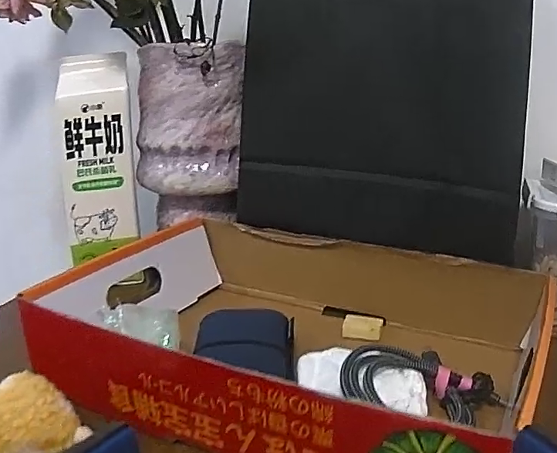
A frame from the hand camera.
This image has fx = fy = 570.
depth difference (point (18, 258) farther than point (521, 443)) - 73.0 centimetres
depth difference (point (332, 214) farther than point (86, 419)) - 15.8 centimetres
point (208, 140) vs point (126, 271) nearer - Point (126, 271)
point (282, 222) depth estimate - 52.4 centimetres
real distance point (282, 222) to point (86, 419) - 25.5 centimetres
